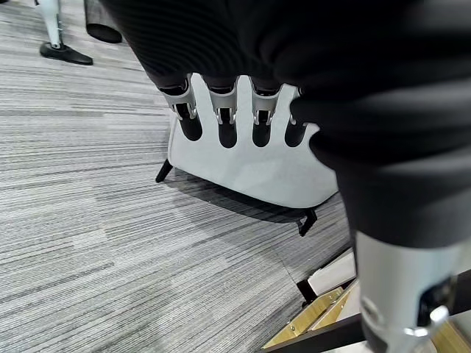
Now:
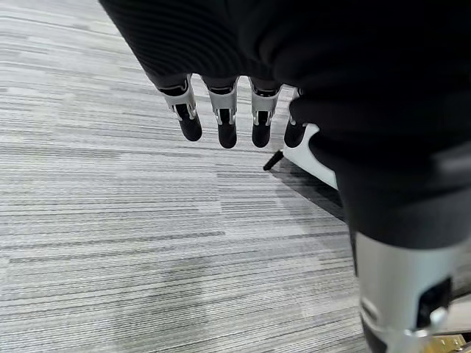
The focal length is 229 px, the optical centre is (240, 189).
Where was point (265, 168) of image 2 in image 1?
[157, 180]
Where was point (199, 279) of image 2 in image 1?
[86, 327]
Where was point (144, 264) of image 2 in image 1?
[4, 332]
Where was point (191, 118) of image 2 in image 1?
on the gripper
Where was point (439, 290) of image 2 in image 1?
on the gripper
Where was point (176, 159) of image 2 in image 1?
[36, 191]
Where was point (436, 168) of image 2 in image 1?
on the gripper
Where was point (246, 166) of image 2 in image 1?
[135, 182]
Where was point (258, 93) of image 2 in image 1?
on the gripper
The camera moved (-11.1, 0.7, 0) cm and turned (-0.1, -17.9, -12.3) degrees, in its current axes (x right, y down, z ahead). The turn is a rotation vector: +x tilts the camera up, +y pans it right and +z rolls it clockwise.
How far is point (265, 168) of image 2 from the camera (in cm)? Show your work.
Same point in image 1: (157, 180)
Lens distortion: small
Without the rotation = (157, 180) rotated by (0.1, 17.9, 12.3) degrees = (235, 171)
Disparity in x = 235 − 265 = -30 px
Pixels from centre = 235 − 240 = -5 px
Depth = (focal length × move right − pixels from centre × move ahead) / disparity = (229 × (-11.1) − (-5) × 0) / (-30) = (-2541.9 − 0) / (-30) = -2541.9 / (-30) = 84.7 cm
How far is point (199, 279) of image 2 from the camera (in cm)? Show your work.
Same point in image 1: (86, 327)
Lens distortion: small
Without the rotation = (86, 327) rotated by (0.1, 17.9, 12.3) degrees = (153, 282)
Disparity in x = 153 − 199 = -46 px
Pixels from centre = 153 − 240 = -87 px
Depth = (focal length × move right − pixels from centre × move ahead) / disparity = (229 × (-11.1) − (-87) × 0) / (-46) = (-2541.9 − 0) / (-46) = -2541.9 / (-46) = 55.3 cm
